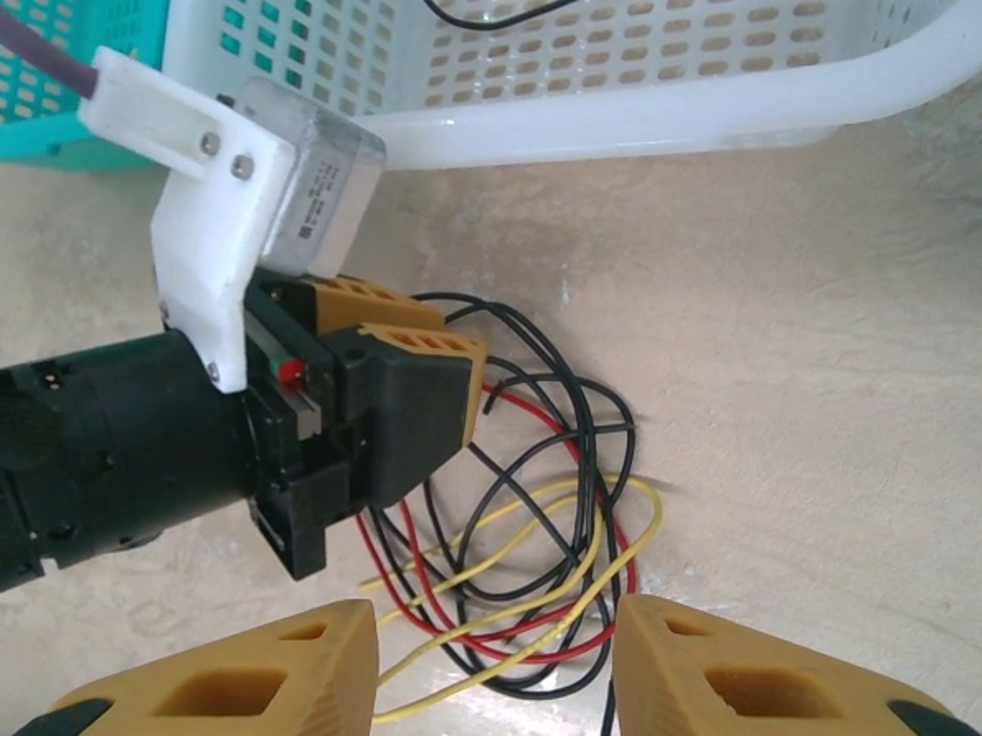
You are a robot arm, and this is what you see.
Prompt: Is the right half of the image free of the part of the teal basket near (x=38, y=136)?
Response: yes

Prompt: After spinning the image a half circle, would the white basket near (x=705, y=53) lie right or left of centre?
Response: left

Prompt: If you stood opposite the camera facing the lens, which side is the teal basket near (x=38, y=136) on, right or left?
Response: right

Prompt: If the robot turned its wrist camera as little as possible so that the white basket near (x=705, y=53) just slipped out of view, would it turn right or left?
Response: left

